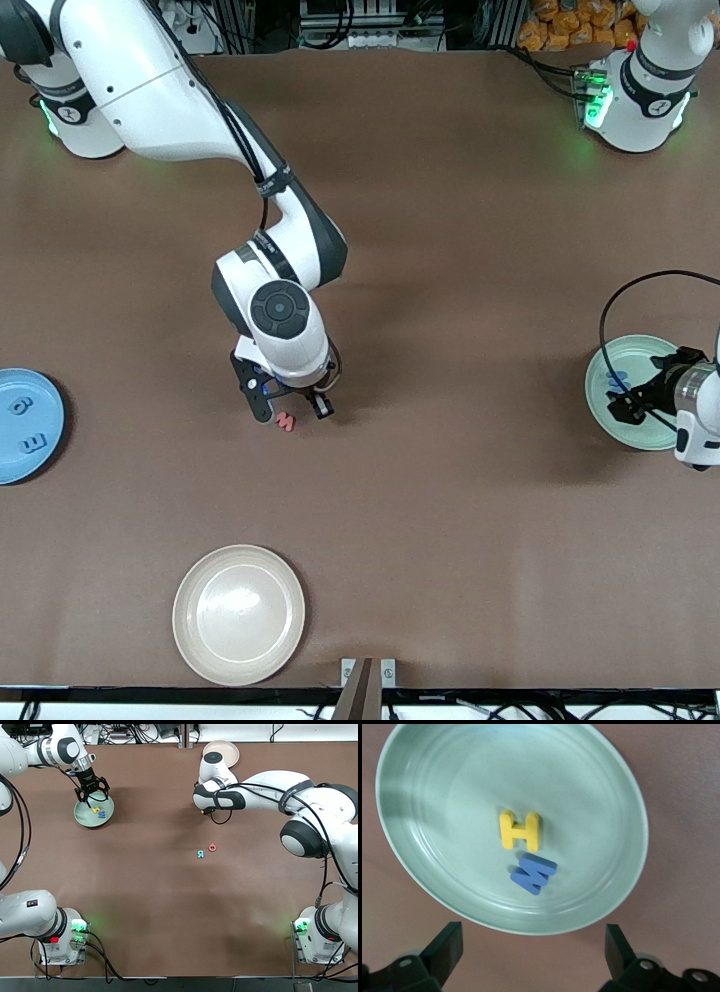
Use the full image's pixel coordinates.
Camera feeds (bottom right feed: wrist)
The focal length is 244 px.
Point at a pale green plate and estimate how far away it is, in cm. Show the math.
Position in the image: (428, 759)
Endpoints: (378, 812), (645, 812)
Apparent size = 645 − 378 = 267 px
Real size ≈ 18.8 cm
Distance = focal length × real size / apparent size = 244 × 18.8 / 267 = 17.2 cm
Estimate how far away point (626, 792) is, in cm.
15.1
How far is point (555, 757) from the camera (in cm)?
16.1
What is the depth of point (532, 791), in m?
0.178
